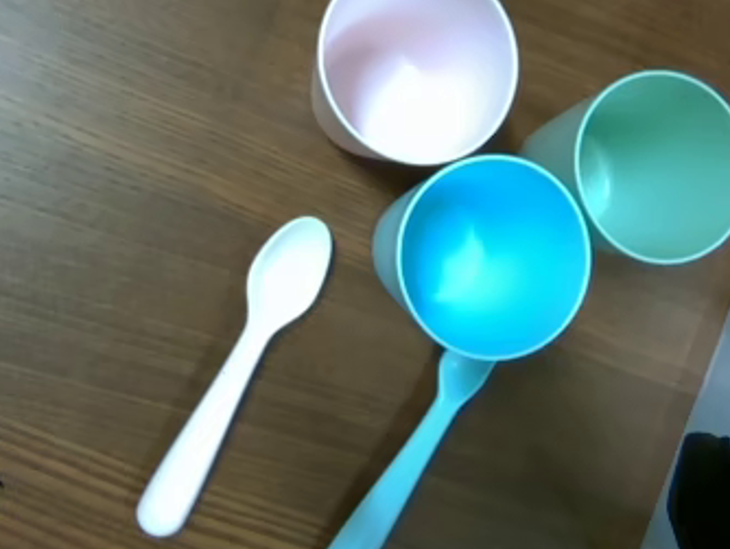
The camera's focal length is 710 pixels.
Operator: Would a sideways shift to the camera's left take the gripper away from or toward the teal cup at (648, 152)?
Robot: away from
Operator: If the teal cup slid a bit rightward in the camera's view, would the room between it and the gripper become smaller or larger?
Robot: larger
